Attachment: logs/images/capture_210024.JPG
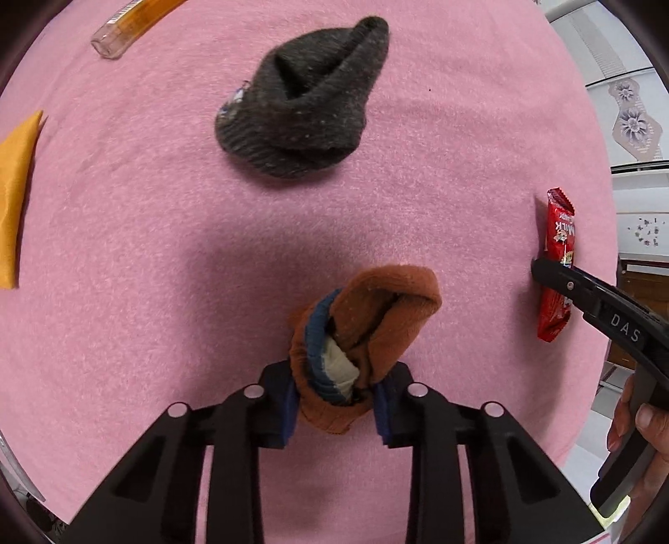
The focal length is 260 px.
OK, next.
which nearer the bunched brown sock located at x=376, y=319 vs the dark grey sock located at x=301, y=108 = The dark grey sock.
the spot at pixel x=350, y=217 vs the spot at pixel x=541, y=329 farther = The spot at pixel x=541, y=329.
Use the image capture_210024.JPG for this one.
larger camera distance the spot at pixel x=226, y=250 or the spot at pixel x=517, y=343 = The spot at pixel x=517, y=343.
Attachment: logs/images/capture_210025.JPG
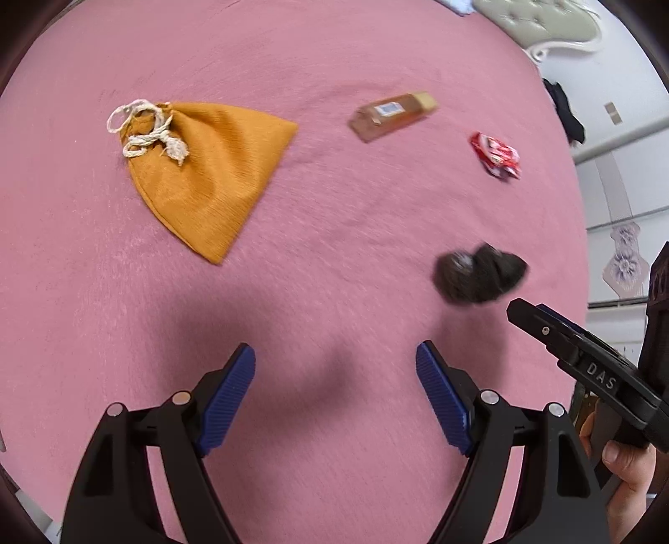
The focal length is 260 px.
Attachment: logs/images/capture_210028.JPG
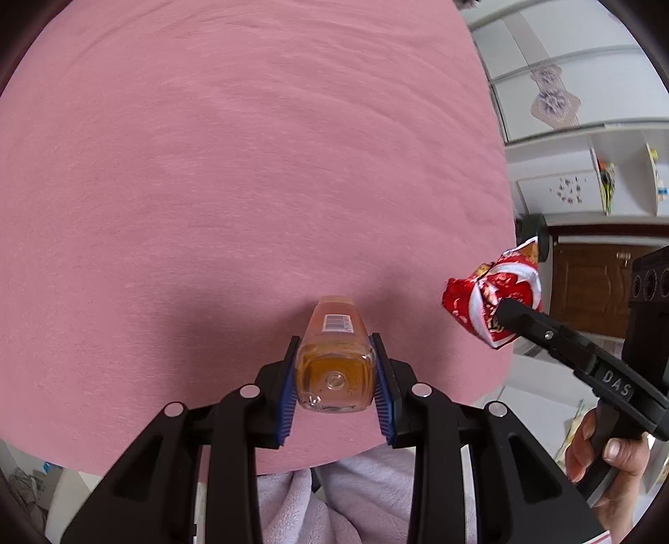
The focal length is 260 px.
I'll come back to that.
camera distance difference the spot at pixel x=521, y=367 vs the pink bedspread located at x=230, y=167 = 47.5 inches.
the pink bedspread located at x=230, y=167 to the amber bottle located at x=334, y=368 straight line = 7.5 inches.
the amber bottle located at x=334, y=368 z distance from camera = 3.4 inches.
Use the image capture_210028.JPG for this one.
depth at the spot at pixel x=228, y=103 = 7.3 inches.
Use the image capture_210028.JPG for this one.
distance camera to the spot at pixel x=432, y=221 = 11.9 inches.
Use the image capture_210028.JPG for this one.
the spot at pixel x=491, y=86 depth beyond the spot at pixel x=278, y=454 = 36.5 inches.
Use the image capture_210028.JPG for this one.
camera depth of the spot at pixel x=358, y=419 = 10.4 inches.
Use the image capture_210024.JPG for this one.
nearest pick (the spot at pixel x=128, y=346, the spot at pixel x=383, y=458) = The spot at pixel x=128, y=346.
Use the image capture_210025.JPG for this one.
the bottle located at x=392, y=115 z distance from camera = 7.5 inches.
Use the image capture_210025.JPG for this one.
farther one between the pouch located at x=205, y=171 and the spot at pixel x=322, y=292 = The spot at pixel x=322, y=292.
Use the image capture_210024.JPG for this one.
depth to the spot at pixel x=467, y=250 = 5.0 inches.
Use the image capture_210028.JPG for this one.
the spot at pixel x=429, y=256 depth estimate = 11.9 inches.
